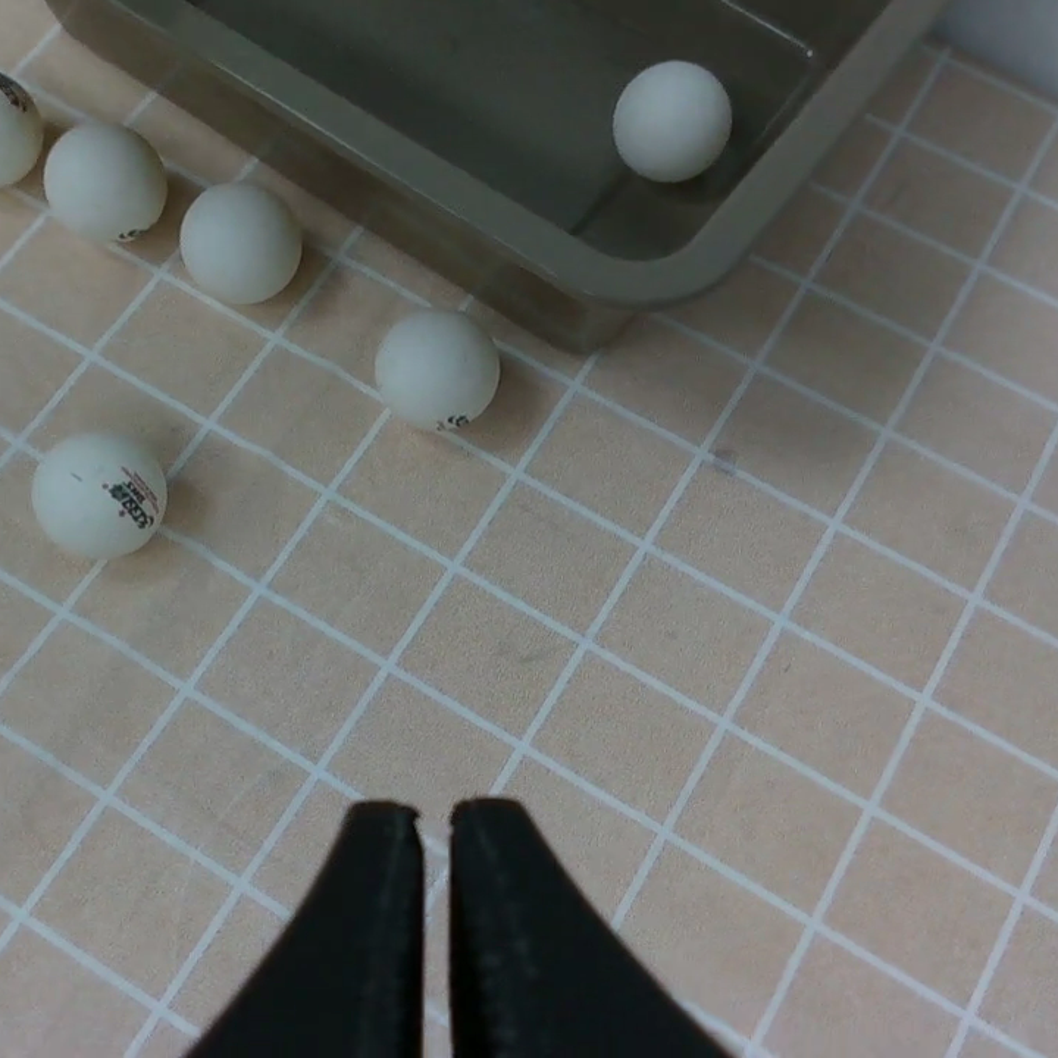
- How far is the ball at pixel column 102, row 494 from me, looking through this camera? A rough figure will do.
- 39 centimetres
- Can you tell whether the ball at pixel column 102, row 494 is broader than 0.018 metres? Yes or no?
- yes
